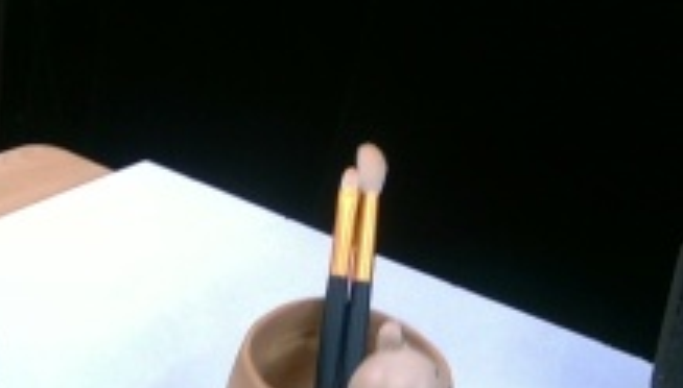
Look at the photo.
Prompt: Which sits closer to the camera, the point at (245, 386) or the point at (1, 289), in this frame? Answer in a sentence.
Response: It looks like the point at (245, 386) is nearer.

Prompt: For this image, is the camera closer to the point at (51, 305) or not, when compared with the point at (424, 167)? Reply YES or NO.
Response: YES.

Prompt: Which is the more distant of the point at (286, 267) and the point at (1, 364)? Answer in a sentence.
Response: The more distant is the point at (286, 267).

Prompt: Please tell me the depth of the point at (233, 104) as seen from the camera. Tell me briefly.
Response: Looks like 1.208 metres.

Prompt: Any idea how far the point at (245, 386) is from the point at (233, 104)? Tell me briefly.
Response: Close to 1.052 metres.

